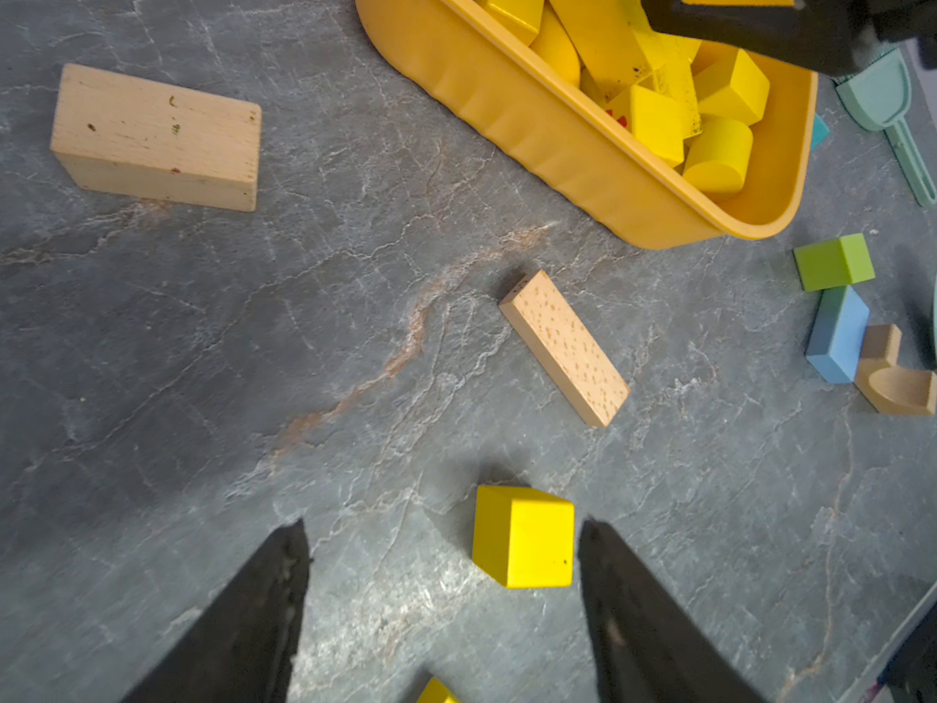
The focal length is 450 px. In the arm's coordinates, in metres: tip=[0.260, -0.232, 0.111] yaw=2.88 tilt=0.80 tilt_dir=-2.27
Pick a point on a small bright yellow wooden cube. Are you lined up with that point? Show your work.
Small bright yellow wooden cube: pixel (523, 538)
Where the gripper would land if it went straight down: (335, 485)
Offset right in the image ≈ 0.068 m
Offset up in the image ≈ -0.017 m
Image right, in the arm's axes = (cos(yaw), sin(yaw)) = (cos(2.88), sin(2.88)) = (-0.966, 0.259)
Image up, in the arm's axes = (-sin(yaw), cos(yaw)) = (-0.259, -0.966)
Move = offset right * image right + offset up * image up = 0.068 * (-0.966, 0.259) + (-0.017) * (-0.259, -0.966) = (-0.061, 0.034) m
New position = tip + move = (0.260, -0.232) + (-0.061, 0.034) = (0.199, -0.198) m
Length of the move = sqrt((-0.061)^2 + 0.034^2) = 0.070 m
Lined up (within 0.02 m)? 0.070 >= 0.02, so no
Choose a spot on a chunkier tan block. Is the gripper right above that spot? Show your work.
Chunkier tan block: pixel (541, 316)
Where the gripper would land if it went straight down: (335, 485)
Offset right in the image ≈ 0.090 m
Offset up in the image ≈ 0.069 m
Image right, in the arm's axes = (cos(yaw), sin(yaw)) = (cos(2.88), sin(2.88)) = (-0.966, 0.259)
Image up, in the arm's axes = (-sin(yaw), cos(yaw)) = (-0.259, -0.966)
Move = offset right * image right + offset up * image up = 0.090 * (-0.966, 0.259) + 0.069 * (-0.259, -0.966) = (-0.105, -0.043) m
New position = tip + move = (0.260, -0.232) + (-0.105, -0.043) = (0.155, -0.275) m
Length of the move = sqrt((-0.105)^2 + (-0.043)^2) = 0.113 m
Lined up (within 0.02 m)? 0.113 >= 0.02, so no
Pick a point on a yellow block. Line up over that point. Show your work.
Yellow block: pixel (720, 148)
Where the gripper would land if it went straight down: (335, 485)
Offset right in the image ≈ 0.183 m
Offset up in the image ≈ 0.154 m
Image right, in the arm's axes = (cos(yaw), sin(yaw)) = (cos(2.88), sin(2.88)) = (-0.966, 0.259)
Image up, in the arm's axes = (-sin(yaw), cos(yaw)) = (-0.259, -0.966)
Move = offset right * image right + offset up * image up = 0.183 * (-0.966, 0.259) + 0.154 * (-0.259, -0.966) = (-0.217, -0.101) m
New position = tip + move = (0.260, -0.232) + (-0.217, -0.101) = (0.043, -0.333) m
Length of the move = sqrt((-0.217)^2 + (-0.101)^2) = 0.239 m
Lined up before the move (within 0.02 m)? 0.239 >= 0.02, so no
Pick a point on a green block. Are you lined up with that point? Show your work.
Green block: pixel (832, 263)
Where the gripper would land if it went straight down: (335, 485)
Offset right in the image ≈ 0.319 m
Offset up in the image ≈ 0.118 m
Image right, in the arm's axes = (cos(yaw), sin(yaw)) = (cos(2.88), sin(2.88)) = (-0.966, 0.259)
Image up, in the arm's axes = (-sin(yaw), cos(yaw)) = (-0.259, -0.966)
Move = offset right * image right + offset up * image up = 0.319 * (-0.966, 0.259) + 0.118 * (-0.259, -0.966) = (-0.339, -0.031) m
New position = tip + move = (0.260, -0.232) + (-0.339, -0.031) = (-0.079, -0.263) m
Length of the move = sqrt((-0.339)^2 + (-0.031)^2) = 0.340 m
Lined up (within 0.02 m)? 0.340 >= 0.02, so no
